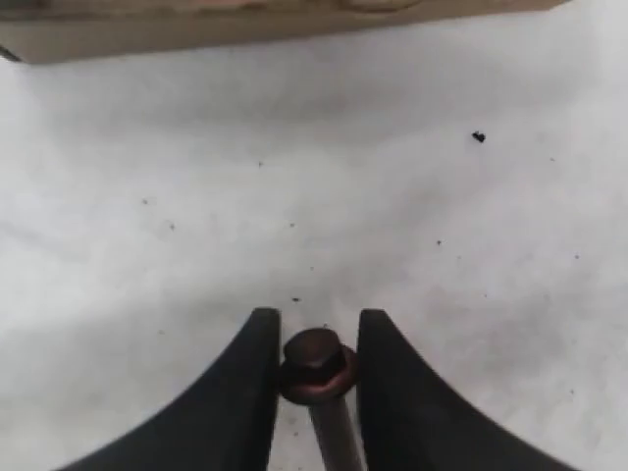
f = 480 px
The bolt at x=314, y=358 lies at roughly 110 mm from the camera.
For pixel x=477, y=53 versus pixel x=5, y=30, the deeper object is pixel x=477, y=53.
Between pixel x=72, y=358 and the bolt at x=314, y=358, the distance is 76 mm.
From where the picture was taken, pixel x=72, y=358 is about 141 mm away.
